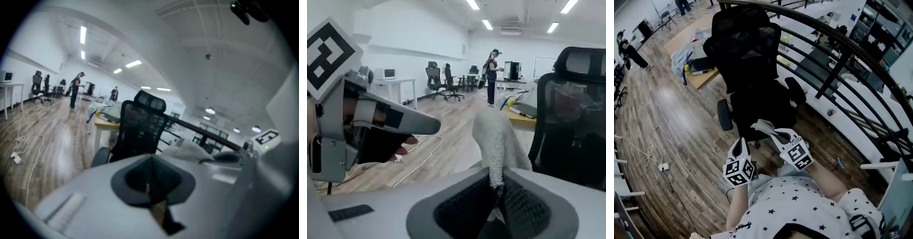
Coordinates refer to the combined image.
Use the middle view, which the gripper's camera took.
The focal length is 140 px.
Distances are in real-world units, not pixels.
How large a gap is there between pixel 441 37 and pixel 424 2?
1.312 meters

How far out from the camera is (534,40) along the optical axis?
425.0 centimetres

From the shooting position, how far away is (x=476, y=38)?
5154 millimetres

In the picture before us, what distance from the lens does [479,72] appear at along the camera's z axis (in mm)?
5520

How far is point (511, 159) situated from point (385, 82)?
10.158ft

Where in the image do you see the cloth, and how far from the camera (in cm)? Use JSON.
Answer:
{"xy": [495, 137], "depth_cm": 11.5}

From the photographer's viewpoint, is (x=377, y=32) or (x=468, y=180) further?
(x=377, y=32)

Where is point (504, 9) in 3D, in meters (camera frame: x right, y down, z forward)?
(1.301, -3.429, 3.298)

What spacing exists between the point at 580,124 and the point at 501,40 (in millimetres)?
5519

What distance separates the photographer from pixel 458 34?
5024mm

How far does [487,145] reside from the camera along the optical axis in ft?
0.379

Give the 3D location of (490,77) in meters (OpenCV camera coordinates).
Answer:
(0.846, -1.075, 3.330)

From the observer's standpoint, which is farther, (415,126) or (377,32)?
(377,32)

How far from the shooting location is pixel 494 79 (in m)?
3.306

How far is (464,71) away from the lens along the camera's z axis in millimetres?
5793

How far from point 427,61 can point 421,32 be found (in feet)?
3.011

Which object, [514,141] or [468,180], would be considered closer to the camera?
[468,180]

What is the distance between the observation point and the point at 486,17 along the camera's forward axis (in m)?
4.071
